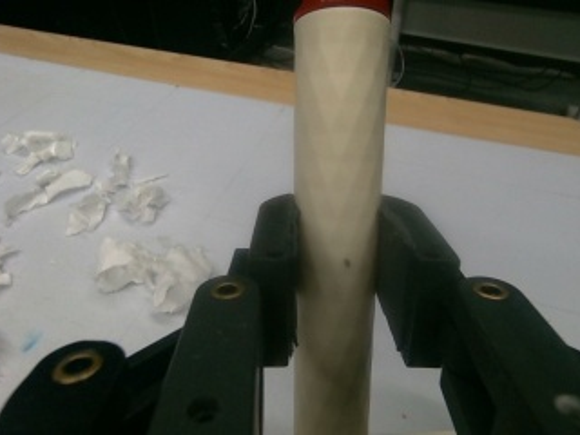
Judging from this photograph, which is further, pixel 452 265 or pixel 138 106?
pixel 138 106

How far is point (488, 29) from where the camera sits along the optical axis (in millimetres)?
1369

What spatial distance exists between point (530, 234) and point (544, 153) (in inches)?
3.71

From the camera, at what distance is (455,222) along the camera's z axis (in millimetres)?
266

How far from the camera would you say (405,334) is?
79mm

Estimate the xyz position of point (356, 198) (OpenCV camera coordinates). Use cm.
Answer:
(1.5, -0.4, 8.9)

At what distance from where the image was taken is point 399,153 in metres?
0.318

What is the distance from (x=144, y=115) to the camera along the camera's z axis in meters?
0.373

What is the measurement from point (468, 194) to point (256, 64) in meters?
1.689

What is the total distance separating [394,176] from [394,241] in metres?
0.225

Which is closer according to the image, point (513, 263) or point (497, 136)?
point (513, 263)

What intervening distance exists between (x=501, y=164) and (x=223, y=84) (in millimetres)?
296

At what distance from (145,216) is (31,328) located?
0.314 ft

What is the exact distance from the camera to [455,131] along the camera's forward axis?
365 millimetres

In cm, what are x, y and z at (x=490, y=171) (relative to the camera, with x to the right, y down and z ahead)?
(15.5, -3.6, 29.8)

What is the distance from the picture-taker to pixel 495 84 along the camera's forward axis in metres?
1.667

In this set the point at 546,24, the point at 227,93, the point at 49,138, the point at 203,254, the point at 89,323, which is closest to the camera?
the point at 89,323

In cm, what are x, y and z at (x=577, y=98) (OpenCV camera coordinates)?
(118.1, -48.8, 156.5)

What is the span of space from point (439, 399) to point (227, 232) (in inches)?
6.33

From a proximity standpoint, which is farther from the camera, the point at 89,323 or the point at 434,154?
the point at 434,154

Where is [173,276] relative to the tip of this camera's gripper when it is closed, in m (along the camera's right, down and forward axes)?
(-0.084, 0.030, 0.132)

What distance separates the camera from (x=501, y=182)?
0.290m

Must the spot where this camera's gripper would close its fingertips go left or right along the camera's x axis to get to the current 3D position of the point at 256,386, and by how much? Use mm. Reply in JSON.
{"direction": "left", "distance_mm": 17}

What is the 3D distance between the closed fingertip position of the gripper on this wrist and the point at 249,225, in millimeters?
165

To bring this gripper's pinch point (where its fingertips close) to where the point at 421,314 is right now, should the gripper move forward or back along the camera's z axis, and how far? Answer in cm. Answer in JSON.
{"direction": "back", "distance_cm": 3.6}

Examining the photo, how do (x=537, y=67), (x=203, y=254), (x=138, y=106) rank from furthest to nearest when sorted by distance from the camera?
(x=537, y=67), (x=138, y=106), (x=203, y=254)

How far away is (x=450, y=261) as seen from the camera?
0.239ft
